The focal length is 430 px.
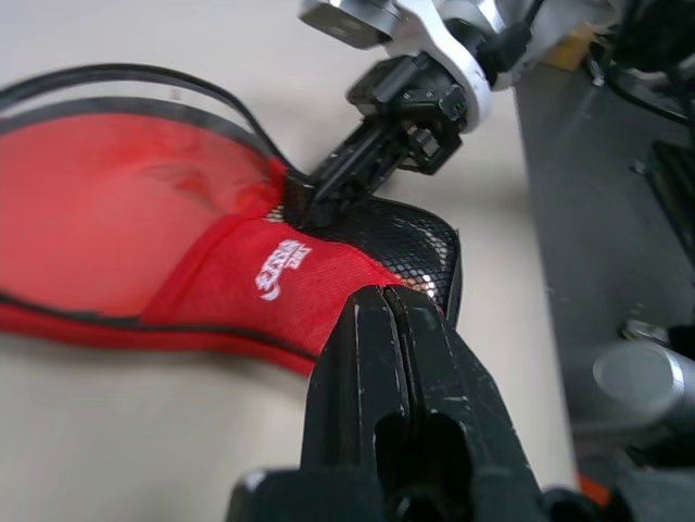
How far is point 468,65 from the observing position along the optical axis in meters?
0.203

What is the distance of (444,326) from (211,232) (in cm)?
15.3

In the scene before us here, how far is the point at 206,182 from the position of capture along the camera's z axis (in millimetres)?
237

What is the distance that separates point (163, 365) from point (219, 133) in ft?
0.497

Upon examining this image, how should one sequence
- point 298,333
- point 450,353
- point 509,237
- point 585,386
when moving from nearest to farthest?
point 450,353 → point 298,333 → point 509,237 → point 585,386

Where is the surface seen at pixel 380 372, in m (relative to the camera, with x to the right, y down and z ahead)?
(0.005, 0.016, 0.064)

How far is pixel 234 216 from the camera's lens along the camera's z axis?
0.214 m

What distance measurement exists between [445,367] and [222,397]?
0.127m

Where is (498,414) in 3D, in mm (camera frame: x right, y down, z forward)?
(22, 22, 62)

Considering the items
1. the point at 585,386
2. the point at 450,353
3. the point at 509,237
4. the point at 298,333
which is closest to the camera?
the point at 450,353

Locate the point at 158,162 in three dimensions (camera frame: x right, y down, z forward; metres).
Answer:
(-0.111, -0.059, 0.248)

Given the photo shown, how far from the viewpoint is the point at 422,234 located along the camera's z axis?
0.225m

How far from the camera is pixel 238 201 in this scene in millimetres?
227

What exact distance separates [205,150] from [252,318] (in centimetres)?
12.5

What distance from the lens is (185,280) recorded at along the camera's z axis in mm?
185

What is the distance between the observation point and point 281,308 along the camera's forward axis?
0.179 meters

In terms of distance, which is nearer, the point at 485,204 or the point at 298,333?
the point at 298,333

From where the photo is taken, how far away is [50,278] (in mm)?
186

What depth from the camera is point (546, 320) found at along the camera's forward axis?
0.227m

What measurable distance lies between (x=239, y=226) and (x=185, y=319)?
2.01 inches

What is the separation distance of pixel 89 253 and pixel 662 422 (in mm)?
434

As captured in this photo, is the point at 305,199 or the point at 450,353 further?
the point at 305,199

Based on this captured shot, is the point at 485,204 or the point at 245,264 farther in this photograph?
the point at 485,204
